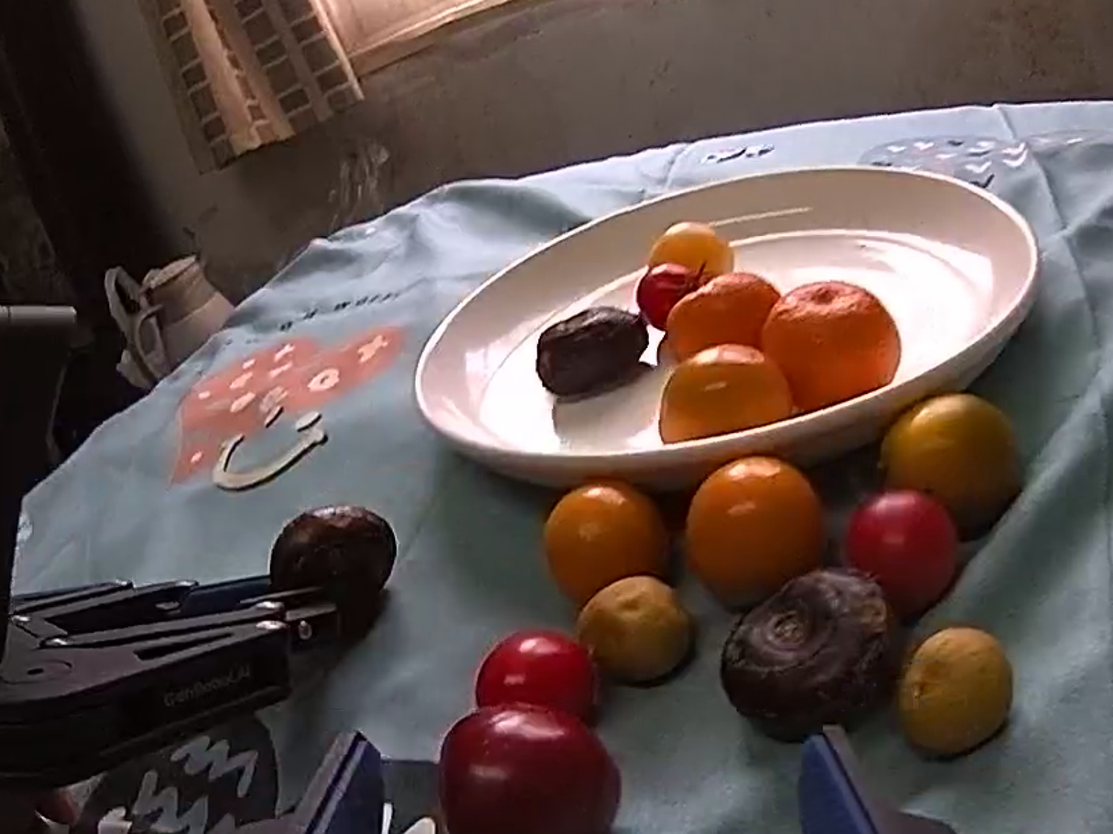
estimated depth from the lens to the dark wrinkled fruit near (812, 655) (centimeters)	18
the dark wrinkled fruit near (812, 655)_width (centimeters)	4
